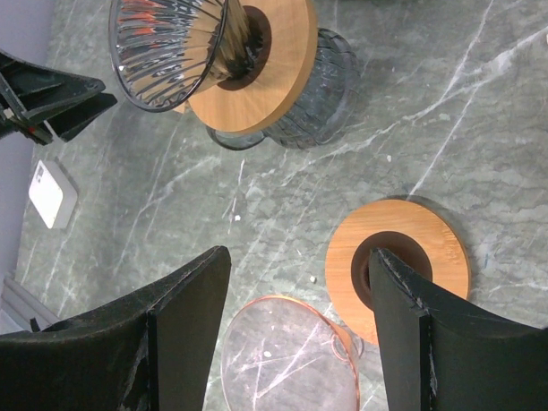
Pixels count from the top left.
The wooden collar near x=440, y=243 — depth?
About 279 mm from the camera.
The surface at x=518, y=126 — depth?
About 260 mm from the camera.
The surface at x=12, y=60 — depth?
About 429 mm from the camera.
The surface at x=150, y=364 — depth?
About 83 mm from the camera.
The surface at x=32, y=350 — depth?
About 49 mm from the camera.
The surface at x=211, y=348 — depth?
About 129 mm from the camera.
